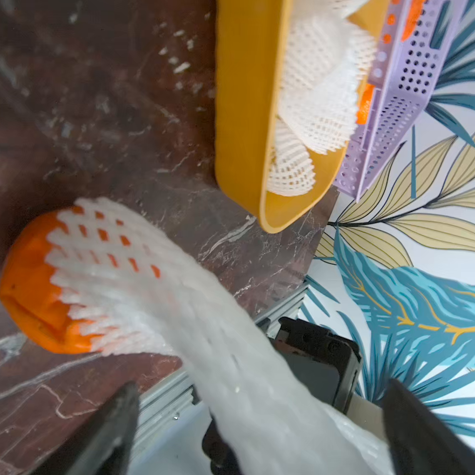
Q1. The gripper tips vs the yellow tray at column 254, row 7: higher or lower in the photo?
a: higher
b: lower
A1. b: lower

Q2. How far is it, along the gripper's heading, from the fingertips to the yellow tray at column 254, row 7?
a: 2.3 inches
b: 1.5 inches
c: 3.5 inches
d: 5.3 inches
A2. d: 5.3 inches

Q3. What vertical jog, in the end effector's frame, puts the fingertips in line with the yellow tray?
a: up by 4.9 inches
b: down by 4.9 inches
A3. a: up by 4.9 inches

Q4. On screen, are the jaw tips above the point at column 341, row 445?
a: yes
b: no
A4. a: yes

